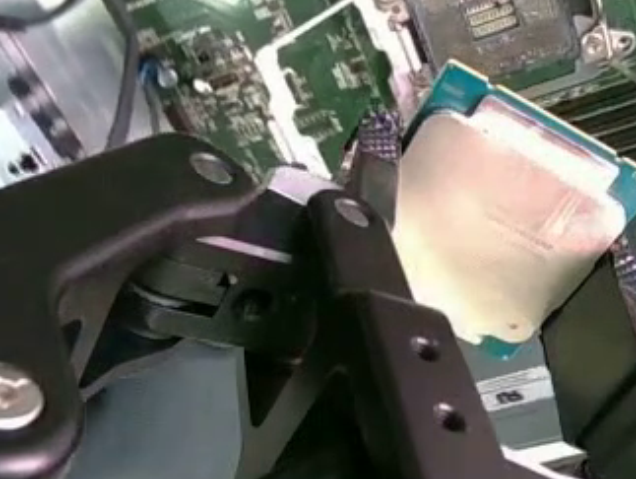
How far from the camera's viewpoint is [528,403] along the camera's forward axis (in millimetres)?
254

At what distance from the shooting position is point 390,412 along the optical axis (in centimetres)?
7.4

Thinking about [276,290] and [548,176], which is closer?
[276,290]

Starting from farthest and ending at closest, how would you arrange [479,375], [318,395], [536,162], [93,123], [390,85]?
1. [93,123]
2. [390,85]
3. [479,375]
4. [536,162]
5. [318,395]

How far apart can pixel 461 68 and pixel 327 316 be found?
59 millimetres

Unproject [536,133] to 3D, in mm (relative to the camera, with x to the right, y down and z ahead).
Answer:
(38, -19, 134)

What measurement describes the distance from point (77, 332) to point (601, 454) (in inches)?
3.13

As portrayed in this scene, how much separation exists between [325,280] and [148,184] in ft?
0.08

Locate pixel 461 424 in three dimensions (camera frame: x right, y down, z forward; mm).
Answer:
(14, 19, 77)

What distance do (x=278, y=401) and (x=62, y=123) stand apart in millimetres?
305

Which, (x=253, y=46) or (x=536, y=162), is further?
(x=253, y=46)

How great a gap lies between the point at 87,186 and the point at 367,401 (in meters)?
0.04

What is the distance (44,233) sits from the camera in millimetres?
83

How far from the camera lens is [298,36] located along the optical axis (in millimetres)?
323

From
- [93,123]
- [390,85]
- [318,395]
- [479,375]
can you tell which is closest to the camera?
[318,395]

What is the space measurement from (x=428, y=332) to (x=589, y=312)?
64 mm

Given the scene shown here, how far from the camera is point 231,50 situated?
0.33 metres

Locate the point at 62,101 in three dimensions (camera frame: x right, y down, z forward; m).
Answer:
(-0.112, -0.061, 0.370)

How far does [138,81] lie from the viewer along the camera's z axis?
34.4cm

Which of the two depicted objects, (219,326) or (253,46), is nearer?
(219,326)

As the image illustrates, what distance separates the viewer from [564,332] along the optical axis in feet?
0.48

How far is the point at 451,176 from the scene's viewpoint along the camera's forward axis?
0.14 m

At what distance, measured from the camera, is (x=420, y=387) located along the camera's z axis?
78 millimetres
